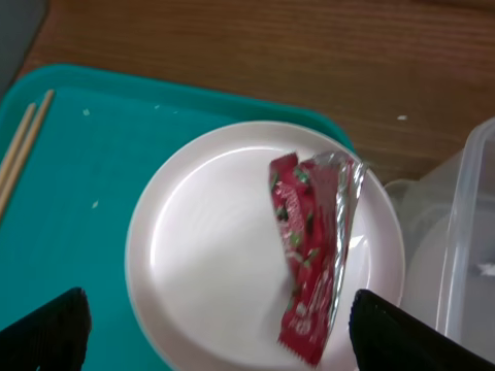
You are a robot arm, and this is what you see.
Relative to the red wrapper located at (317, 184), is the teal tray located at (124, 119) on the left or the right in the image?
left
Picture-wise, does getting the red wrapper located at (317, 184) to the teal tray located at (124, 119) require moving it down or up?
up
